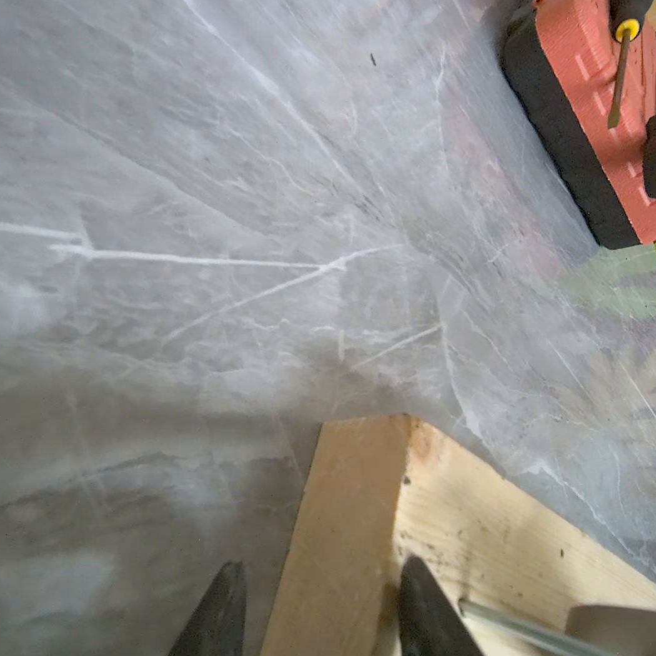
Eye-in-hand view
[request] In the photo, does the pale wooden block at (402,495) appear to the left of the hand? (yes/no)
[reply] No.
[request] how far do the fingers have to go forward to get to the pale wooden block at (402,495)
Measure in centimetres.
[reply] 1.4 centimetres ahead.
